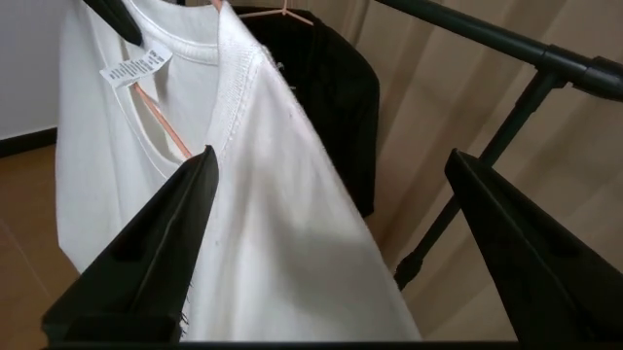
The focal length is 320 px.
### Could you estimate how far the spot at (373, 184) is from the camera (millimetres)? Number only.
989

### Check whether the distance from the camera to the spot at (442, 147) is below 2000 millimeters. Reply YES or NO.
YES

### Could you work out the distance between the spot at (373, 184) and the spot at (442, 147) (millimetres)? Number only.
244

